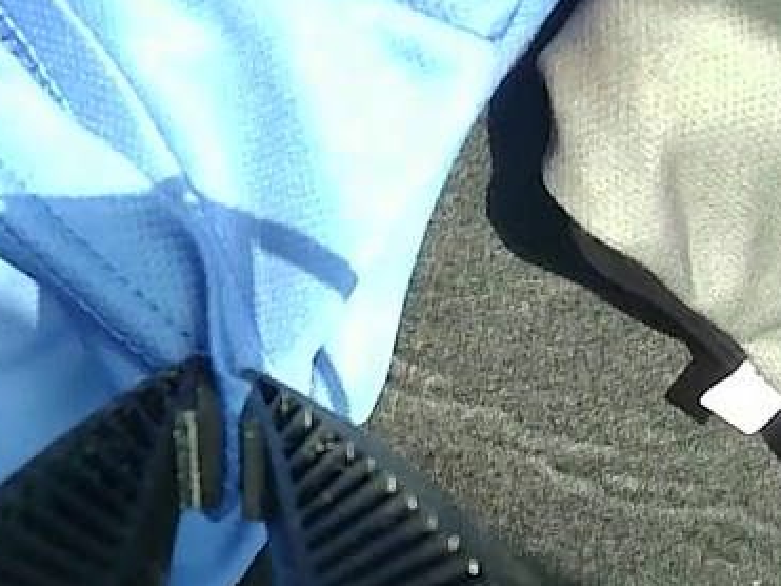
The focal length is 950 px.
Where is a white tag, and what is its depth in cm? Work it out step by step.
Location: (746, 401)
Edges: (723, 380), (765, 425)
Apparent size = √((765 − 723)² + (425 − 380)²) = 62 px
True size ≈ 1.4 cm
Distance = focal length × true size ÷ apparent size = 950 × 1.4 ÷ 62 = 21.5 cm
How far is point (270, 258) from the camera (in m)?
0.16
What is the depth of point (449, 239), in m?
0.21
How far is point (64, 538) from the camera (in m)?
0.10
